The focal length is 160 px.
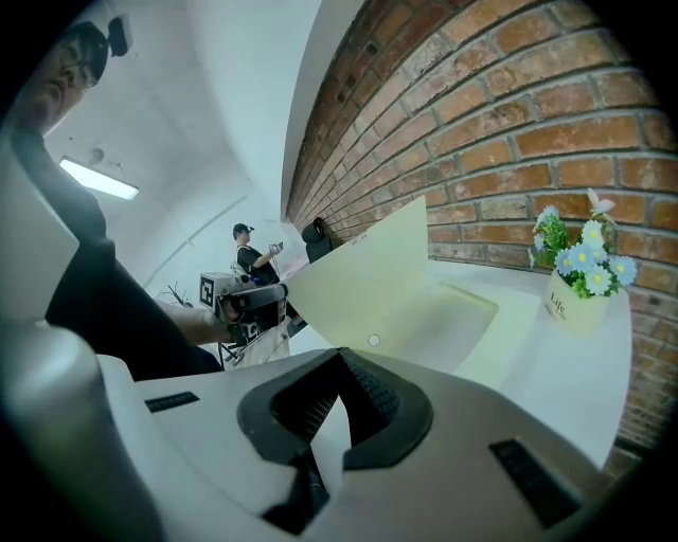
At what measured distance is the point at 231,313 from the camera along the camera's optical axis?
26.0 centimetres

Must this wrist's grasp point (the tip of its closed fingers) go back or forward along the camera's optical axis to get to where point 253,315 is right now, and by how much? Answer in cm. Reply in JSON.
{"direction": "forward", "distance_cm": 17.8}

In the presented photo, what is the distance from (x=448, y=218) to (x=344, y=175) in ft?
1.56

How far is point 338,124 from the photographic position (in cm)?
45.5

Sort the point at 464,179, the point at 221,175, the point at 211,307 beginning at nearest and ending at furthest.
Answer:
the point at 211,307
the point at 464,179
the point at 221,175

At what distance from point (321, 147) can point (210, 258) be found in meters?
2.69

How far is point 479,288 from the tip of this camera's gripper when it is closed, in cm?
41.0

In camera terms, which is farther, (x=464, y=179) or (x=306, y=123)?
(x=306, y=123)

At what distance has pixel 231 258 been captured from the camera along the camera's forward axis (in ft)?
7.86

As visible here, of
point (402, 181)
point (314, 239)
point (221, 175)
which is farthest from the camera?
point (221, 175)

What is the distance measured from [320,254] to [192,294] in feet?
8.72

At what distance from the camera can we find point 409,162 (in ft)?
1.22

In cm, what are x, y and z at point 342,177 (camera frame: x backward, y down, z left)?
(-66.9, -43.0, -1.6)

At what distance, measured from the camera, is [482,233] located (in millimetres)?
320

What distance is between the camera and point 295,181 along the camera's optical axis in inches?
46.48

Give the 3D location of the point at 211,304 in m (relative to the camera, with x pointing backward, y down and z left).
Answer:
(-0.250, 0.061, 0.238)

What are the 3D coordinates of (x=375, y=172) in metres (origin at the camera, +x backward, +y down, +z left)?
(-0.496, -0.345, -0.125)

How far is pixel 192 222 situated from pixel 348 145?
3.00 meters

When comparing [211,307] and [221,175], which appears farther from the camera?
[221,175]

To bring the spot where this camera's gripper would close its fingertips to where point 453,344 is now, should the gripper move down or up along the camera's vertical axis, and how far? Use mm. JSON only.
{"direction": "down", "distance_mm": 89}

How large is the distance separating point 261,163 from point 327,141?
0.84 meters

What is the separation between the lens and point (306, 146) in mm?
707

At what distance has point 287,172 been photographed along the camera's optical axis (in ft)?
2.88

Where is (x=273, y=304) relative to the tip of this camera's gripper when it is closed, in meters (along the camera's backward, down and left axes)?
(-0.186, 0.010, 0.119)

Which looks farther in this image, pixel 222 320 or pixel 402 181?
pixel 402 181

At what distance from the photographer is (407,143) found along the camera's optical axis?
0.33 meters

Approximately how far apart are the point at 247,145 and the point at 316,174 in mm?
847
